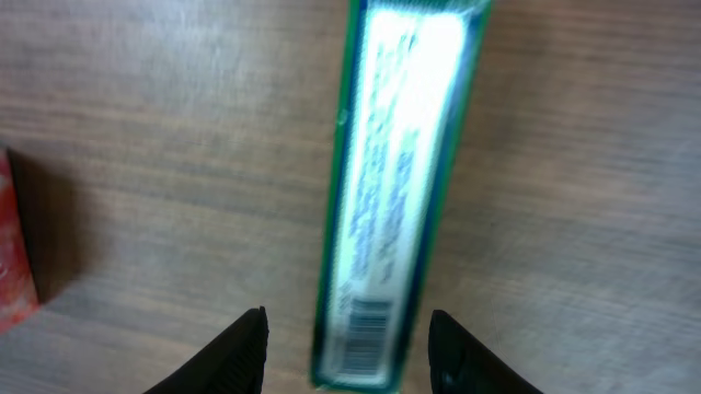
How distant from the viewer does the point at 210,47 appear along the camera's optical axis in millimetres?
102

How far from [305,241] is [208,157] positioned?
0.136ft

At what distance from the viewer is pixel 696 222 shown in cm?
9.3

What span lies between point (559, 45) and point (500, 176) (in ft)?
0.115

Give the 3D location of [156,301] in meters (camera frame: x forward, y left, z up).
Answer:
(0.140, 0.076, -0.042)

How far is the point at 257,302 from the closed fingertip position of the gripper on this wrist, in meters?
0.048

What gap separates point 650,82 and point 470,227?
55 millimetres

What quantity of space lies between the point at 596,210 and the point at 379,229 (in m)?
0.067

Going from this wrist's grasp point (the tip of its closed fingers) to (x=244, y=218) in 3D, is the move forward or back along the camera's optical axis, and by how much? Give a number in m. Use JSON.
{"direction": "forward", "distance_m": 0.024}

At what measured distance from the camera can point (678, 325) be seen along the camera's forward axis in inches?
4.05

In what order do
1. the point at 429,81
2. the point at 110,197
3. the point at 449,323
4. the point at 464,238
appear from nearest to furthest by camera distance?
the point at 429,81, the point at 449,323, the point at 464,238, the point at 110,197

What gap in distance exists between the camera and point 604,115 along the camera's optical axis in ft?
0.290

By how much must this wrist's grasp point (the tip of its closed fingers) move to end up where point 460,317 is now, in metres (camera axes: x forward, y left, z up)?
(0.021, -0.037, -0.005)

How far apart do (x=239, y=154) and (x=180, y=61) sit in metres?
0.032

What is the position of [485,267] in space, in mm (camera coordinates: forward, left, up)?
(108, -42, -22)

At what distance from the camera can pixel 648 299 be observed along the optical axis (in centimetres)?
10.2

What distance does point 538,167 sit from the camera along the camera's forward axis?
96mm

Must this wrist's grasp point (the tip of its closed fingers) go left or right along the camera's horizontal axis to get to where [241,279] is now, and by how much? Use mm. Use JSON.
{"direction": "left", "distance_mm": 38}

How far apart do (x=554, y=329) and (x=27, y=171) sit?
19.2 centimetres

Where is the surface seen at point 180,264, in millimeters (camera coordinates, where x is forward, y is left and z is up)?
(131, 62, -25)

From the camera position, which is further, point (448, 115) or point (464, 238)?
point (464, 238)

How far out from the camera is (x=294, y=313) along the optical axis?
0.129m

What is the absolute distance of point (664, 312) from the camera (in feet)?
0.335

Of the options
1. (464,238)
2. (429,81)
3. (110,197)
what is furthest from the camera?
(110,197)

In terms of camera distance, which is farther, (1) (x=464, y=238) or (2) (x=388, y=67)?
(1) (x=464, y=238)

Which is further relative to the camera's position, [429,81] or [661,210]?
[661,210]

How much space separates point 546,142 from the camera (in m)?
0.093
